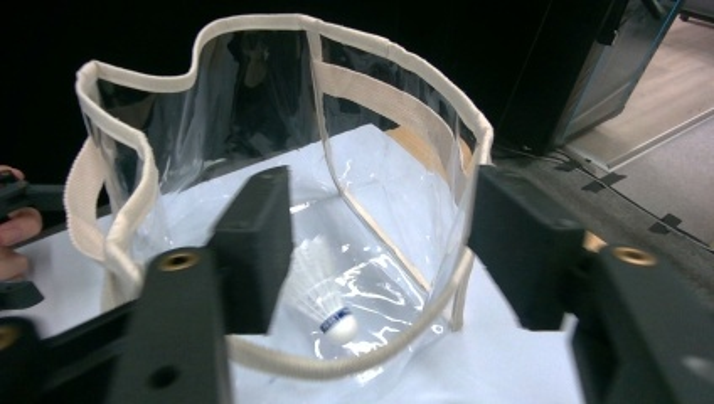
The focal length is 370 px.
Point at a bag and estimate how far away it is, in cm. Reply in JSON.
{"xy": [303, 96], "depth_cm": 32.7}
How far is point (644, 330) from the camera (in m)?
0.05
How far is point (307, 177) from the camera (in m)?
0.46
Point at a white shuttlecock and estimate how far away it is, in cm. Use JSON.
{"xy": [310, 290], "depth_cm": 34.7}
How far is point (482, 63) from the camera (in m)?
1.34
